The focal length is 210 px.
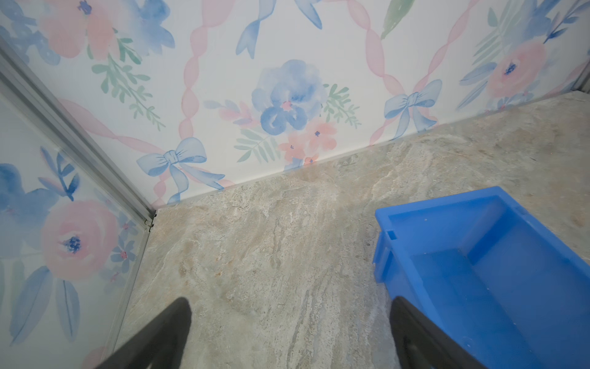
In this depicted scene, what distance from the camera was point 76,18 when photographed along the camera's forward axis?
289mm

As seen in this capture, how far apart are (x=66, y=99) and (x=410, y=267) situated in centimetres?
54.8

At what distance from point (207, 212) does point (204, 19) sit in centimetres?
32.6

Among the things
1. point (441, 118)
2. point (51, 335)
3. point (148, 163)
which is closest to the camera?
point (51, 335)

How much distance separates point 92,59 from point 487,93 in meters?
0.83

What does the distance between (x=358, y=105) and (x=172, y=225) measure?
0.48m

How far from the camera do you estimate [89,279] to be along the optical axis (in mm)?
348

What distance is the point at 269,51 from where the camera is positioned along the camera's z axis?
369 mm

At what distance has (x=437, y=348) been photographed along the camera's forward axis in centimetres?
6.6

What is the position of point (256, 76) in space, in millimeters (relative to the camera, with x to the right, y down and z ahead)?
(-64, -197, 389)

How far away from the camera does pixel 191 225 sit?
0.43m

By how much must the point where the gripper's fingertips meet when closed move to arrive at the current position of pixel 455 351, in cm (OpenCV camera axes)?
(5.2, -0.4, -3.1)

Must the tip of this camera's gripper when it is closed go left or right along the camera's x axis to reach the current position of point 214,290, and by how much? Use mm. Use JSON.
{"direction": "left", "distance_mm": 122}

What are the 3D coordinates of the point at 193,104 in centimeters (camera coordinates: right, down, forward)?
(-18.4, -14.9, 39.4)

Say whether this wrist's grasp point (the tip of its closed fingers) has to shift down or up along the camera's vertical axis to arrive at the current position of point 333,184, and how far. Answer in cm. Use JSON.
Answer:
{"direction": "up", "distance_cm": 5.7}

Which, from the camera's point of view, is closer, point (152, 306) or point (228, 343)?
point (228, 343)

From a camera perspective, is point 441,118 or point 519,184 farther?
point 441,118

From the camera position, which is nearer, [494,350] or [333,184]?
[494,350]

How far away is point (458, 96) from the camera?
0.51 m

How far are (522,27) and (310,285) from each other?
2.168 ft

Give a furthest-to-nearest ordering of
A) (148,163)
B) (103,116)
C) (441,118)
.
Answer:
(441,118)
(148,163)
(103,116)

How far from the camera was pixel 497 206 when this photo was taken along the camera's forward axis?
0.798 ft

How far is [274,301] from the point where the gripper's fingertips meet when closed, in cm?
24.1

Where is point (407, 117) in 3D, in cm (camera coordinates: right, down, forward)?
(29.2, -16.6, 51.6)

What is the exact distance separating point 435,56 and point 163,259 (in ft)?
2.21

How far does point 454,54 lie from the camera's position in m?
0.45

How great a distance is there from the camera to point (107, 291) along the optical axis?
0.38 m
